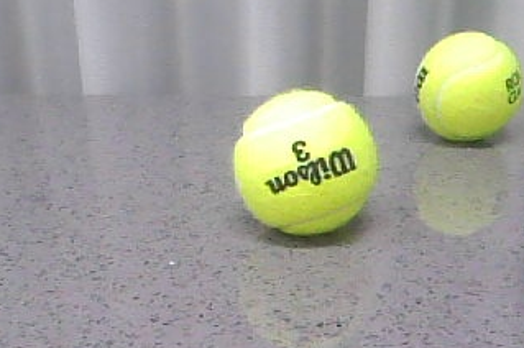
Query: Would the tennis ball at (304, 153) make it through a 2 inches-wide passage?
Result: No
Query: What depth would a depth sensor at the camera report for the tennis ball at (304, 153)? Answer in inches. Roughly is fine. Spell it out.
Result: Fourteen inches
